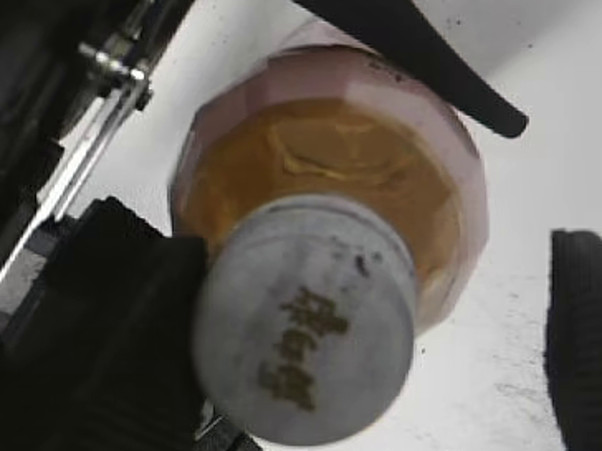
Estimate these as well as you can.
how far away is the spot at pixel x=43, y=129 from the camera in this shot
0.156 meters
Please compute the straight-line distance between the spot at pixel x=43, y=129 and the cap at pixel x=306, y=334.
0.076 meters
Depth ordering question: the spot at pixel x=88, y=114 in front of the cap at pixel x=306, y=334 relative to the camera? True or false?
false
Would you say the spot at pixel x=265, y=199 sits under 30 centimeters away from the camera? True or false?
true
